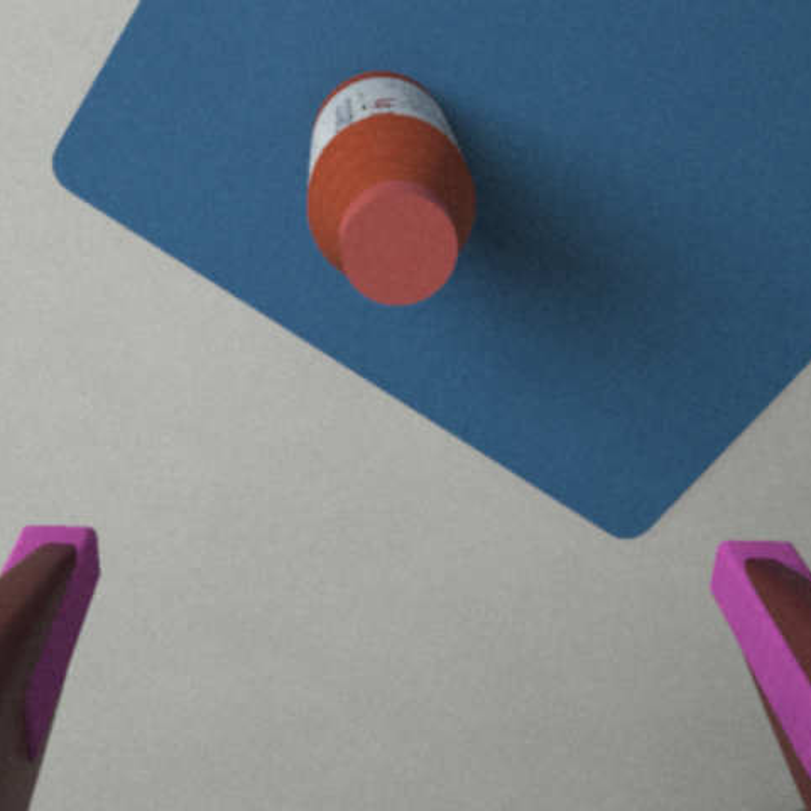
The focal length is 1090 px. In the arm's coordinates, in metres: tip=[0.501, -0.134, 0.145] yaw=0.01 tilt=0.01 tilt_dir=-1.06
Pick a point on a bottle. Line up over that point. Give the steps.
Bottle: pixel (387, 188)
Going straight down, the gripper lands at: (368, 209)
Gap right in the picture ≈ 0.004 m
Gap up in the picture ≈ 0.004 m
Picture right, in the arm's axes = (cos(yaw), sin(yaw)) = (cos(0.01), sin(0.01)) = (1.000, 0.010)
Picture up, in the arm's axes = (-sin(yaw), cos(yaw)) = (-0.010, 1.000)
Move = gap right · picture right + gap up · picture up = 0.004 · (1.000, 0.010) + 0.004 · (-0.010, 1.000) = (0.004, 0.004) m
Target = tip + move = (0.501, -0.134) + (0.004, 0.004) = (0.505, -0.130) m
Distance to move = √(0.004² + 0.004²) = 0.006 m
Lined up already (within 0.02 m)? 0.006 < 0.02, so yes
